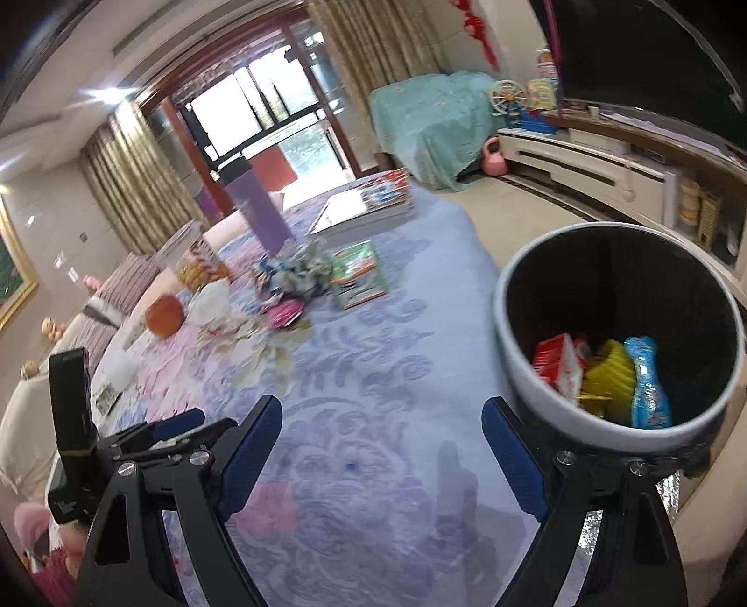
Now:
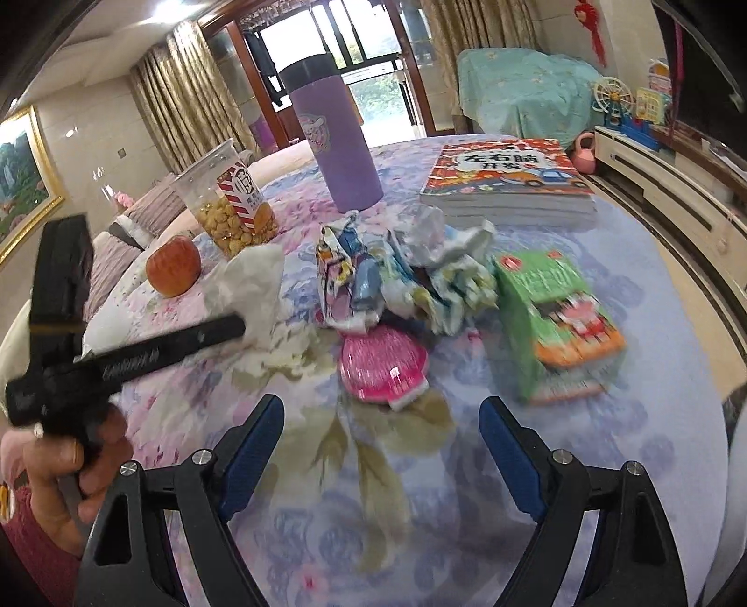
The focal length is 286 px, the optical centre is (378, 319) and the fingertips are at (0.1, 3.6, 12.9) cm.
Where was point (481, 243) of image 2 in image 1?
[319, 248]
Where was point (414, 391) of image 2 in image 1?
[295, 317]
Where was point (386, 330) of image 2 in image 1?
[285, 299]
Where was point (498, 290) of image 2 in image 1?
[332, 266]
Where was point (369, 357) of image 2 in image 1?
[277, 311]
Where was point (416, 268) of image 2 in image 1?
[291, 267]
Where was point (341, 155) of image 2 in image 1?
[263, 221]
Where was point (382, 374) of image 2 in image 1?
[282, 314]
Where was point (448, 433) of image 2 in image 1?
[311, 330]
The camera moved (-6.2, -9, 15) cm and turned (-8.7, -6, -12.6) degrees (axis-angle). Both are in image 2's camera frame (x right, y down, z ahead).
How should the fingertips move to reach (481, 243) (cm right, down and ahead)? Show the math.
Match in image 1: (319, 248)
Lens distortion: too large to triangulate
Estimated depth ≈ 13.0 cm
Right of the camera ≈ 5.0 cm
Down from the camera ≈ -3.7 cm
From the fingertips = (right, down, depth) − fingertips = (5.0, -3.7, 13.0) − (0.1, 3.6, 12.9) = (4.9, -7.3, 0.1) cm
Is that point where the fingertips would close? no
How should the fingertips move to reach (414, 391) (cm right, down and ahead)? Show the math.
Match in image 1: (295, 317)
Lens distortion: small
Without the rotation = (295, 317) rotated by (8.7, 6, 12.6) degrees = (332, 259)
Parallax in y = 259 − 391 = -132 px
Pixels from centre = 259 − 319 = -60 px
Depth = (focal length × move down − pixels from centre × move ahead) ÷ parallax = (286 × (-9) − (-60) × 15) ÷ (-132) = (-2574 − (-900)) ÷ (-132) = -1674 ÷ (-132) = 12.7 cm
Right of the camera = (x − centre x) × depth ÷ focal length = (414 − 378) × 12.7 ÷ 286 = 1.6 cm
Down from the camera = (y − centre y) × depth ÷ focal length = (391 − 319) × 12.7 ÷ 286 = 3.2 cm
From the fingertips = (right, down, depth) − fingertips = (1.6, 3.2, 12.7) − (0.1, 3.6, 12.9) = (1.5, -0.4, -0.2) cm
Is that point where the fingertips would close? yes
